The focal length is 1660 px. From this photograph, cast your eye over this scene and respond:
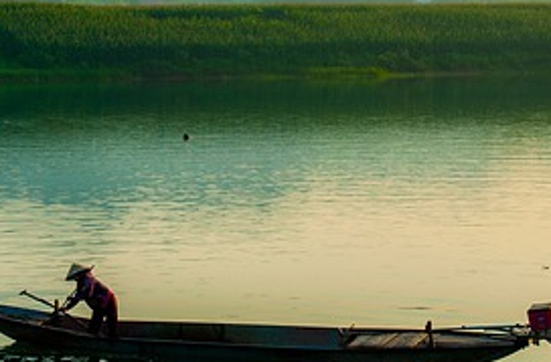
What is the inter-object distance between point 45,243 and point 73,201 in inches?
332

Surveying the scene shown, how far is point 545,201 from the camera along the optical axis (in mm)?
54338

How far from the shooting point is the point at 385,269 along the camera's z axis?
41445mm

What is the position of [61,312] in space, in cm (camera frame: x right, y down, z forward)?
(-431, 265, 3342)

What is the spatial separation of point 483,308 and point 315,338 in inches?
279

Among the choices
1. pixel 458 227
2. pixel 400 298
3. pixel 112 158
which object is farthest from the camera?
pixel 112 158

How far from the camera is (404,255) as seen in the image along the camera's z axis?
4342 cm

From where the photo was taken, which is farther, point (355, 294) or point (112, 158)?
point (112, 158)

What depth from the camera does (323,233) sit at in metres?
47.0

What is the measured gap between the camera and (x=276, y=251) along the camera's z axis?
43.8 m

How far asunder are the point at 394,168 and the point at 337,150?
7129 mm

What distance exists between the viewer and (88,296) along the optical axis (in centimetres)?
3267

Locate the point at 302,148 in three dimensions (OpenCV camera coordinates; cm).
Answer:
(115, -137, 7000)

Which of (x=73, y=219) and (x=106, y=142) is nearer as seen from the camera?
(x=73, y=219)

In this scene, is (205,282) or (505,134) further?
(505,134)

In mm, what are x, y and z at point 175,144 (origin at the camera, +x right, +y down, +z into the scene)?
(-4304, -1563, 70972)

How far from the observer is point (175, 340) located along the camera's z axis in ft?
105

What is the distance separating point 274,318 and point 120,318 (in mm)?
3347

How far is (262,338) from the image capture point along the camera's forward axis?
32.0m

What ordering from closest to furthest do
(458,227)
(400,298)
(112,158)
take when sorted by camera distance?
(400,298), (458,227), (112,158)

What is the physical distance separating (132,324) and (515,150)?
1544 inches

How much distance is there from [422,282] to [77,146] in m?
32.6

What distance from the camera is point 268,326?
31975 millimetres
